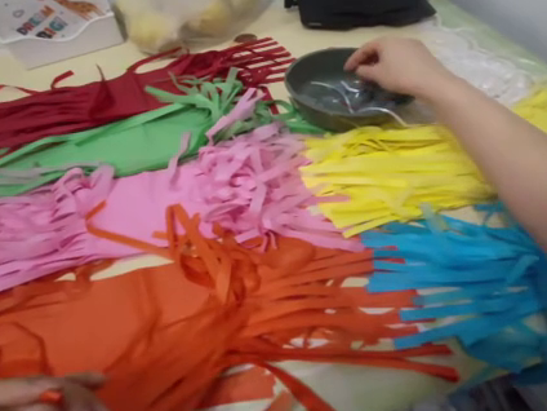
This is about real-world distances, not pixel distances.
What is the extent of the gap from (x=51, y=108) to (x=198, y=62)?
21.8 centimetres

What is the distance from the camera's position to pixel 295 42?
0.604m

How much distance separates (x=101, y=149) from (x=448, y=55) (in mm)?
497

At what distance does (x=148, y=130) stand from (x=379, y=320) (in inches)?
14.85

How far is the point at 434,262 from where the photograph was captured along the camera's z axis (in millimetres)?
408

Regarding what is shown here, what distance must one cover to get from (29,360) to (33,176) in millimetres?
243

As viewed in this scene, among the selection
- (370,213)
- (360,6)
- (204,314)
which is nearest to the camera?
(204,314)

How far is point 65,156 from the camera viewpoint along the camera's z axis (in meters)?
0.482

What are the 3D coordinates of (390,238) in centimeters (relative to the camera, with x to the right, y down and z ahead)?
(11.3, 4.0, 41.8)

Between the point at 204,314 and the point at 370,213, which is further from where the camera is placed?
the point at 370,213

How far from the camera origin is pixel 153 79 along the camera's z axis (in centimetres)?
55.1

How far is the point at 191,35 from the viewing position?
0.557 meters

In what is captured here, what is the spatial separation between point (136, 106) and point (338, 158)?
28.5 centimetres

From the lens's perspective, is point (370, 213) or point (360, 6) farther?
point (360, 6)

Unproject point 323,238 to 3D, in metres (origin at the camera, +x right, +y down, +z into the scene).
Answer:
(0.047, 0.039, 0.412)

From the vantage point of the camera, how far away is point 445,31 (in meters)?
0.617

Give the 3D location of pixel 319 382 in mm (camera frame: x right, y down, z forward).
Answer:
(34, 180, 359)

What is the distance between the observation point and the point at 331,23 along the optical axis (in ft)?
1.957

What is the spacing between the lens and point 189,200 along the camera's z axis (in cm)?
44.1

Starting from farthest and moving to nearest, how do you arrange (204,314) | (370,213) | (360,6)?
(360,6), (370,213), (204,314)

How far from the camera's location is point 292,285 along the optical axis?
0.393 metres

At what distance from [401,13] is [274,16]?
208 mm
